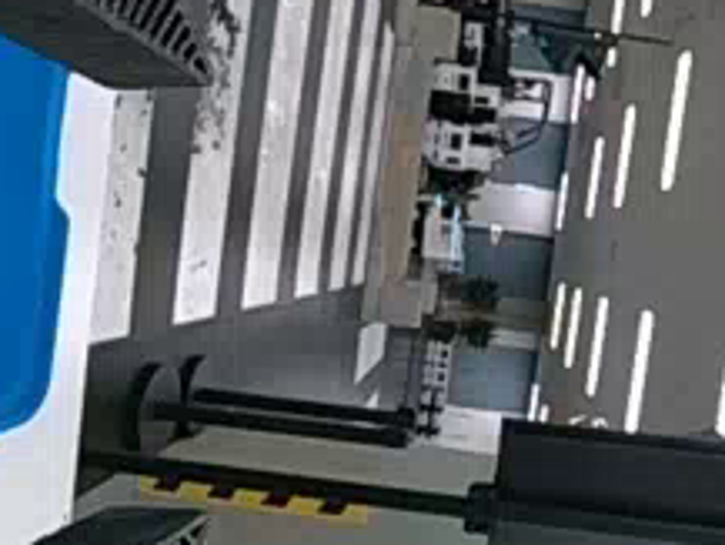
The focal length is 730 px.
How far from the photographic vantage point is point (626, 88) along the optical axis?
8.771m

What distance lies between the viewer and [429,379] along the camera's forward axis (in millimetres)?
11910

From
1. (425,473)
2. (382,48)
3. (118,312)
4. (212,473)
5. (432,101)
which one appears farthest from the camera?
(432,101)

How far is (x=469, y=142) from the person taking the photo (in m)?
9.867

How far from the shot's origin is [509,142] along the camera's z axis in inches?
445.27

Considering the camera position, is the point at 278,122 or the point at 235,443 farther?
the point at 278,122

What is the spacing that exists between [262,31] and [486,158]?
7379 mm

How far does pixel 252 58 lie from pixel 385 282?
170.53 inches

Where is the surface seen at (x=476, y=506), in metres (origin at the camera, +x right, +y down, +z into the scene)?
(0.264, 0.541, 1.632)

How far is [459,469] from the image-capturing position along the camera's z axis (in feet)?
9.207

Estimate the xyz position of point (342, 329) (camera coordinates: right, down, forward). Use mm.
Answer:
(-138, 463, 5931)

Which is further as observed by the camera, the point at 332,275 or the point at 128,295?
the point at 332,275

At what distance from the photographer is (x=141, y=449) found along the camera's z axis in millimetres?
2532

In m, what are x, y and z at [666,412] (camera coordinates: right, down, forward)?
(2.353, 1.090, 5.288)

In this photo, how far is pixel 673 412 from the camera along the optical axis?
16.923 feet

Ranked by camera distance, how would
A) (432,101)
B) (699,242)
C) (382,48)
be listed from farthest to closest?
(432,101), (382,48), (699,242)

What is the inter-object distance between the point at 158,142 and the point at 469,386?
33.525 feet

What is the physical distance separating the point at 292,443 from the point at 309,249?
1.769m

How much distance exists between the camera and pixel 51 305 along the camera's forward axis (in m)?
0.436

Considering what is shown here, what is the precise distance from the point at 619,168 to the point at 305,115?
5545 millimetres

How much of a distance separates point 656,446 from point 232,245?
6.699 feet

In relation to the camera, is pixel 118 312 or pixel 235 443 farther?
pixel 235 443

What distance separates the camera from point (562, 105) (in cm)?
1196.4
